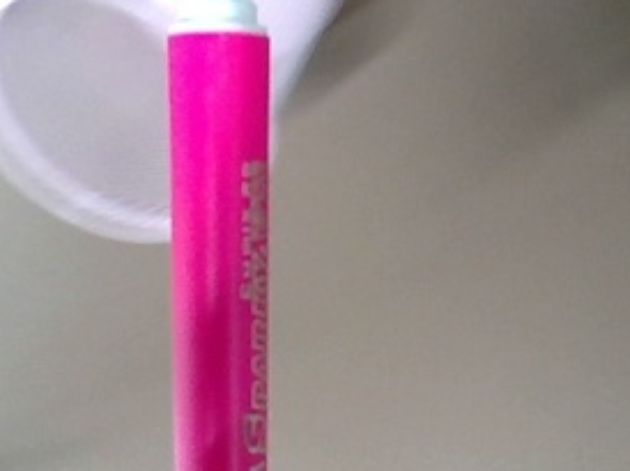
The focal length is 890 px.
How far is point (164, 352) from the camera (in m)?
0.494
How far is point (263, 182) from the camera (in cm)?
13.2
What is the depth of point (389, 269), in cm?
39.7
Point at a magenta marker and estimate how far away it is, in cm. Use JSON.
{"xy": [214, 44], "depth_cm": 12.1}
